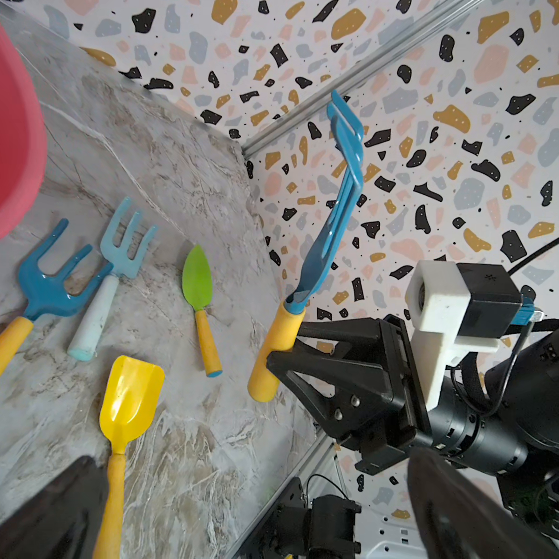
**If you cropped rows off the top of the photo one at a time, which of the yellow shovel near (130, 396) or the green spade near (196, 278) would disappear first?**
the green spade

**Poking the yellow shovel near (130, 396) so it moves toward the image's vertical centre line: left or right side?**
left

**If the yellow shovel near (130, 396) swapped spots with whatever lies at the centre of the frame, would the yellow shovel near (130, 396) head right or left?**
right

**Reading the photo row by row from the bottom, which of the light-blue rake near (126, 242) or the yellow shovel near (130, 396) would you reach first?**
the yellow shovel

